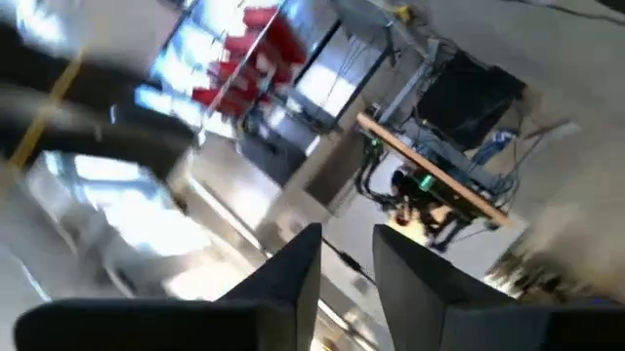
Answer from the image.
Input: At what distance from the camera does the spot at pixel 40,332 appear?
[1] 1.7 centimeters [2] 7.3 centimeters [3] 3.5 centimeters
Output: 3
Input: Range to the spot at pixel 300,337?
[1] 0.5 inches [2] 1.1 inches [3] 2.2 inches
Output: 3
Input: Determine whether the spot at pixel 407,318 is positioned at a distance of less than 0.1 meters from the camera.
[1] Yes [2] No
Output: 1
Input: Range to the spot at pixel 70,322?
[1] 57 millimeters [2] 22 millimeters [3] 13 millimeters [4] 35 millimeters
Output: 4
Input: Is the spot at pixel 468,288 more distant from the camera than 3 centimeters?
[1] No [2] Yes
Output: 2
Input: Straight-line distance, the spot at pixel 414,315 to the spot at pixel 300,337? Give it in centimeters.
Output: 2.5 centimeters.
